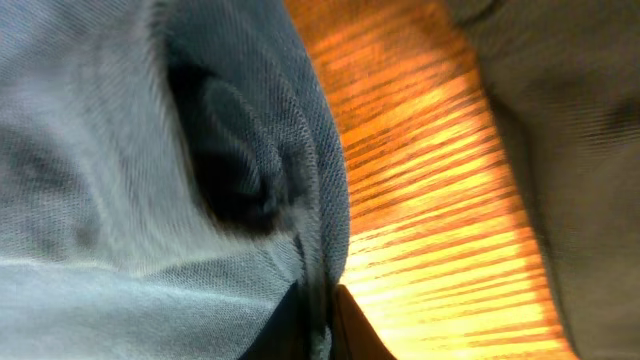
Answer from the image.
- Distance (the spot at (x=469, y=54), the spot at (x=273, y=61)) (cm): 5
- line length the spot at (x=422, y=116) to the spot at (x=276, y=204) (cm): 5
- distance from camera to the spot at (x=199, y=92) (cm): 8
